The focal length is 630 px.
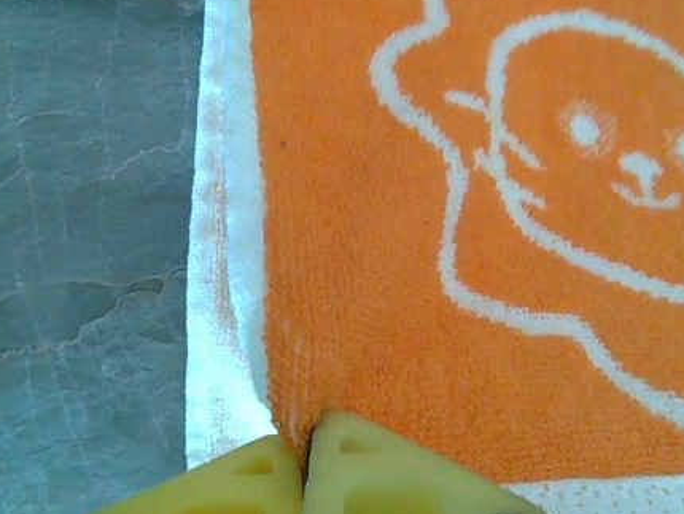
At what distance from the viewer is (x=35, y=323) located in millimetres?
163

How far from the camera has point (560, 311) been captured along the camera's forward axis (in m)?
0.173

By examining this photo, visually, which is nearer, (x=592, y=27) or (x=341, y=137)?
(x=341, y=137)

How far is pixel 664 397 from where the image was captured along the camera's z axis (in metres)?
0.177

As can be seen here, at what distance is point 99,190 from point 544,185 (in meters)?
0.122

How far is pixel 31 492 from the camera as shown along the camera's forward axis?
16.6cm

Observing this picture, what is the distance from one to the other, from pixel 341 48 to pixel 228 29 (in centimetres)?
3.1

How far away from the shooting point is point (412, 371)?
155 mm

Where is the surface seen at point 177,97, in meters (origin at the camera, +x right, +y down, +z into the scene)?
(-0.046, -0.044, 0.168)

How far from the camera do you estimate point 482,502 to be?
0.067 meters

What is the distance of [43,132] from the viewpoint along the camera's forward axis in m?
0.159

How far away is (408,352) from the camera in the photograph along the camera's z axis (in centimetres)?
15.6

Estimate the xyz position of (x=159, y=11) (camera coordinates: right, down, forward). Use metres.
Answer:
(-0.050, -0.067, 0.165)

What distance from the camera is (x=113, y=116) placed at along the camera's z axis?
164 millimetres

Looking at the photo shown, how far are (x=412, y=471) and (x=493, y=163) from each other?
0.381 feet

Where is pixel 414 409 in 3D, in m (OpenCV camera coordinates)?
(0.017, 0.036, 0.153)

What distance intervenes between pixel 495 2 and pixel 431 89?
3.4 cm

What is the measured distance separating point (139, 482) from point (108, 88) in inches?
4.30

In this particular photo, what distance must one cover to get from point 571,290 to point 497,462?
5.1 centimetres

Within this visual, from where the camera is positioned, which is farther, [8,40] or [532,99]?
[532,99]
